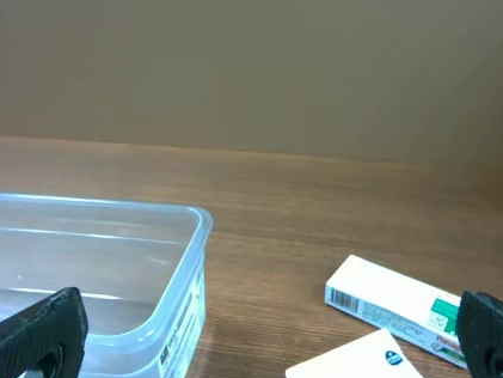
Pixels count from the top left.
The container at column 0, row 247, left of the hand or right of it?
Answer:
left
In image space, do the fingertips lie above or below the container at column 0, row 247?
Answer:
below
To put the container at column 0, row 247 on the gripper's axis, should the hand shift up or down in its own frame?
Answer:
down
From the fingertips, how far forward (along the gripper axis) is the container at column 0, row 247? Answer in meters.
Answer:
0.198 m
